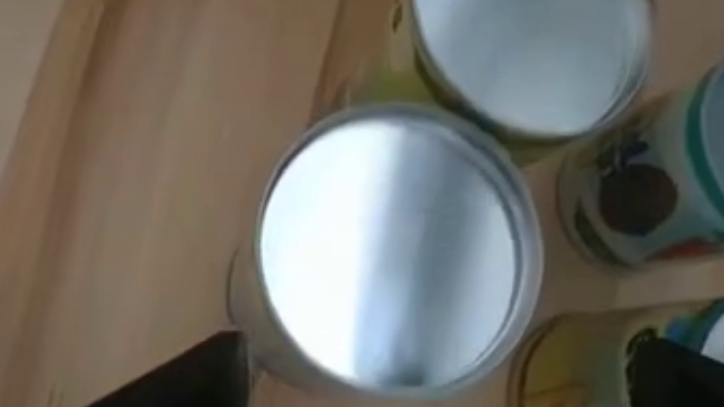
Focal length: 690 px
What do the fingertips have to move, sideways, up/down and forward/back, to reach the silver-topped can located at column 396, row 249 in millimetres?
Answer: left: 9 millimeters / up: 4 millimeters / forward: 50 millimeters
